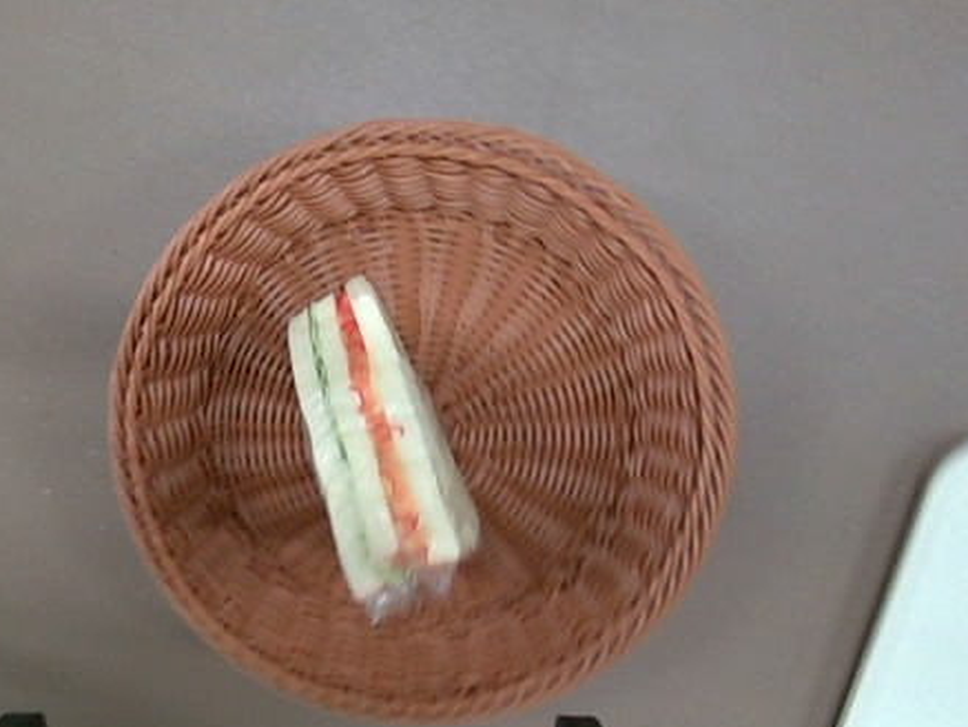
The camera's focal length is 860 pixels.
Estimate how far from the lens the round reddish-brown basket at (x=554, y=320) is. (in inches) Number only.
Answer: 16.7
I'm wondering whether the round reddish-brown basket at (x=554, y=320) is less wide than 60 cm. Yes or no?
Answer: Yes.
